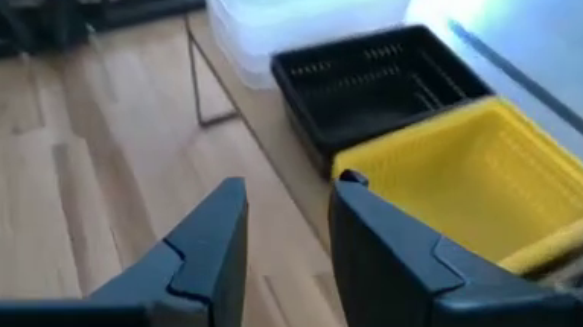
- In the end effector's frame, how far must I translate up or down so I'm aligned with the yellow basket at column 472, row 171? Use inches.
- Down: 5.1in.
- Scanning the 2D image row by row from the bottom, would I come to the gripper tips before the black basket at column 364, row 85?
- Yes.
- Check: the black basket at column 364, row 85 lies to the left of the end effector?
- No.
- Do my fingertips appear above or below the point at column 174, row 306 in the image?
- Above.
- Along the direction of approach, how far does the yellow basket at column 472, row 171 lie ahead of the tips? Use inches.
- 10.5in.
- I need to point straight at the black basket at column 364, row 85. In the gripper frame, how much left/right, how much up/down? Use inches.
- Right: 4.3in, down: 3.6in.
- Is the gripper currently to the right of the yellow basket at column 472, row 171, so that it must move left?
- No.
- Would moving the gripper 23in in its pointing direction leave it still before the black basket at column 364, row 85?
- No.
